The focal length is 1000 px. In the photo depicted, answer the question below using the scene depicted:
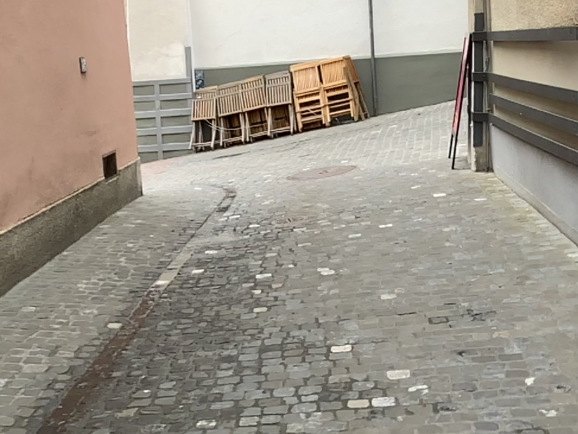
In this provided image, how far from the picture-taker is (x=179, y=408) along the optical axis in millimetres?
4092

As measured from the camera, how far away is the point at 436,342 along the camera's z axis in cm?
457

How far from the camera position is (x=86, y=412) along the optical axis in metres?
4.13

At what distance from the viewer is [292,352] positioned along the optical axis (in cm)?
466
